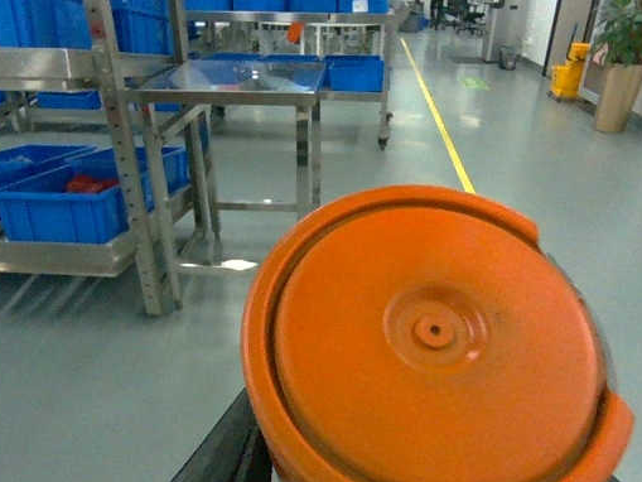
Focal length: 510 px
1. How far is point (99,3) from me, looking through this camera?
~1322 mm
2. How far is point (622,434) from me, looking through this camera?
~62 mm
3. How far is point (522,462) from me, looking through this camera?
~60 mm
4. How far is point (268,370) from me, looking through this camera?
~64 mm
